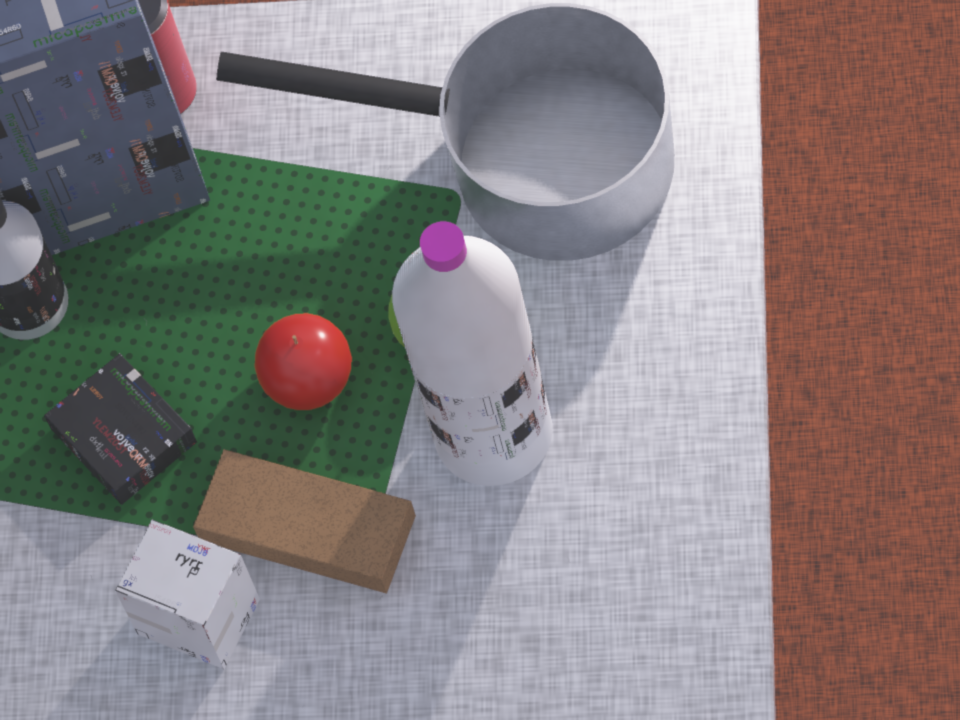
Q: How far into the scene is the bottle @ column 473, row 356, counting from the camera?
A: 2.85 meters
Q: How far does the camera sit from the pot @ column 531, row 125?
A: 3.17 meters
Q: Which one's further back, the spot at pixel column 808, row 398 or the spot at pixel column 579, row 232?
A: the spot at pixel column 808, row 398
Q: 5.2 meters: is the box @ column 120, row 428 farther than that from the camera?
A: no
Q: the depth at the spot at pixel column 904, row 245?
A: 4.08 meters
